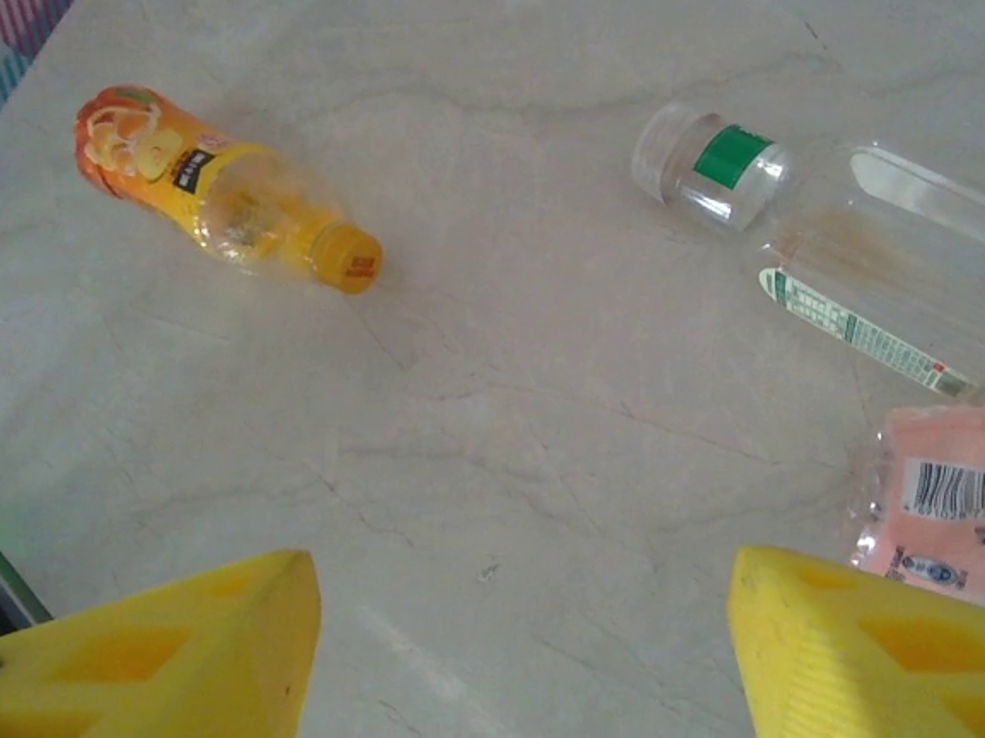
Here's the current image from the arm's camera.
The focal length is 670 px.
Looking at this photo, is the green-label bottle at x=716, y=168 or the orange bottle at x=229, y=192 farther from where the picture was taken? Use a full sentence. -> Comparing the orange bottle at x=229, y=192 and the green-label bottle at x=716, y=168, the more distant object is the orange bottle.
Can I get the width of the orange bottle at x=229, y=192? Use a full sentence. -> The width of the orange bottle at x=229, y=192 is 5.8 centimeters.
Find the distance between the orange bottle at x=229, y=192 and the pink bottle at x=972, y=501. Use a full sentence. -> Measured point to point, the orange bottle at x=229, y=192 and the pink bottle at x=972, y=501 are 31.9 centimeters apart.
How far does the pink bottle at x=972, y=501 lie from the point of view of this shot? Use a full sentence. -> Seen from the camera, the pink bottle at x=972, y=501 lies at a depth of 18.5 centimeters.
